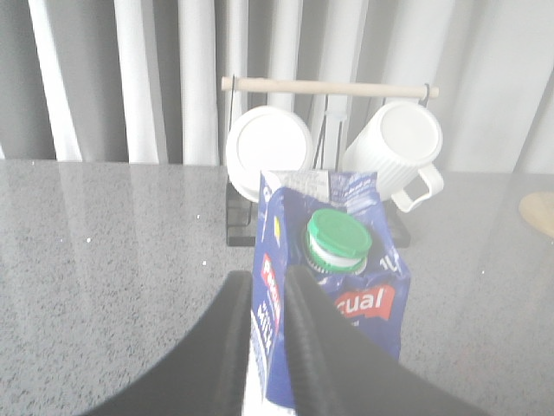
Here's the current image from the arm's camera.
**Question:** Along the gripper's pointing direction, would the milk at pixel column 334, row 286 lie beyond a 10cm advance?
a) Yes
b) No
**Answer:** b

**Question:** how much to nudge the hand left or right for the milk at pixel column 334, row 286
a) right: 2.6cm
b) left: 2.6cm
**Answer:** a

